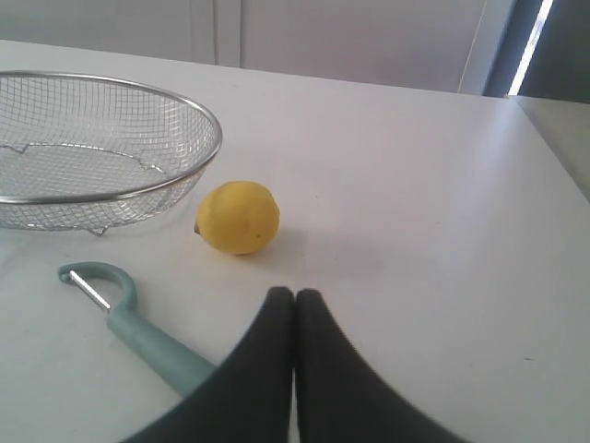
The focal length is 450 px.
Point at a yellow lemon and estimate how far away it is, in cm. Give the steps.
Position in the image: (239, 216)
Endpoints: (196, 218), (279, 218)
Span in pixels = 279 - 196 = 83 px
Physical span ≈ 6.5 cm
Depth = focal length * physical span / span in pixels = 450 * 6.5 / 83 = 35.2 cm
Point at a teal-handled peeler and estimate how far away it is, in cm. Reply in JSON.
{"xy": [138, 332], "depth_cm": 28.9}
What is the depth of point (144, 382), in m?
0.275
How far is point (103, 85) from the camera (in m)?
0.474
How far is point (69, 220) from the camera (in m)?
0.332
